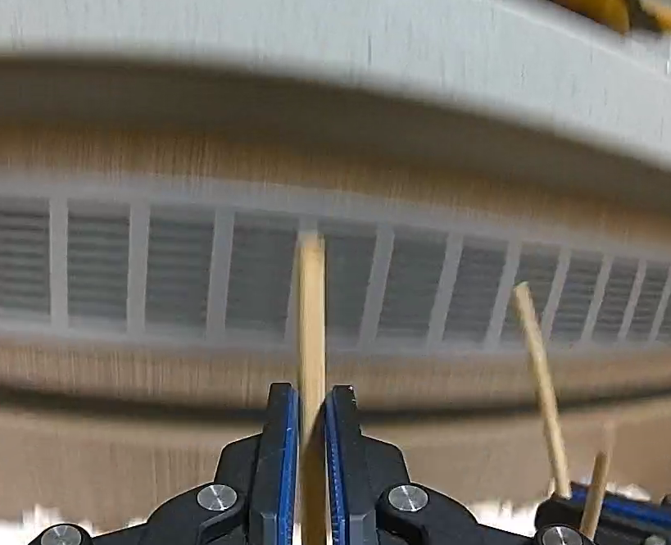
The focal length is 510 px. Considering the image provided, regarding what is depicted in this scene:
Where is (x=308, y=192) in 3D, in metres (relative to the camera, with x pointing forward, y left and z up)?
(0.210, 0.011, 0.034)

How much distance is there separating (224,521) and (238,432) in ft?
0.578

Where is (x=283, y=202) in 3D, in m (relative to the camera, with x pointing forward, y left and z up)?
(0.209, 0.022, 0.029)

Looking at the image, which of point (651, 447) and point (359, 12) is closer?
point (359, 12)

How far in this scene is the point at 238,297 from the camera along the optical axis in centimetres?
21.7

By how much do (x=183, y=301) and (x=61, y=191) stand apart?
0.233 feet

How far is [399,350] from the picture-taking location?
0.808ft

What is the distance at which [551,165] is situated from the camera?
237 mm

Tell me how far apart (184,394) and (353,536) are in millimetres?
166

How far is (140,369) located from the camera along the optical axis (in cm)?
21.6

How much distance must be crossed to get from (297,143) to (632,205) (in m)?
0.200

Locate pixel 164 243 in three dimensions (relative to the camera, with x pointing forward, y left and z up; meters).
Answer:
(0.201, 0.071, 0.012)

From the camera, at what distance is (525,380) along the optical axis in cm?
27.7

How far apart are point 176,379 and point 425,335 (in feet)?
0.401

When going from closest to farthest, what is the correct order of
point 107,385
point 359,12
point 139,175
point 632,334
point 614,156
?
point 359,12, point 139,175, point 107,385, point 614,156, point 632,334

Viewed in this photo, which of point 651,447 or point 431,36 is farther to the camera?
point 651,447

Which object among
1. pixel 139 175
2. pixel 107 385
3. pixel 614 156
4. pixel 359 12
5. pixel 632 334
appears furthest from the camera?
pixel 632 334

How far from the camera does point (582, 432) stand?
1.034 feet

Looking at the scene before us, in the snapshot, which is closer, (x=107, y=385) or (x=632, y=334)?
(x=107, y=385)

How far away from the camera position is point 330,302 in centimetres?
22.8

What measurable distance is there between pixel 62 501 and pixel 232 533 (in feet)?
0.714

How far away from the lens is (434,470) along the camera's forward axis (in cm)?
28.5

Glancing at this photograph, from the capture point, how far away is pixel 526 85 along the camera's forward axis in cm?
19.4
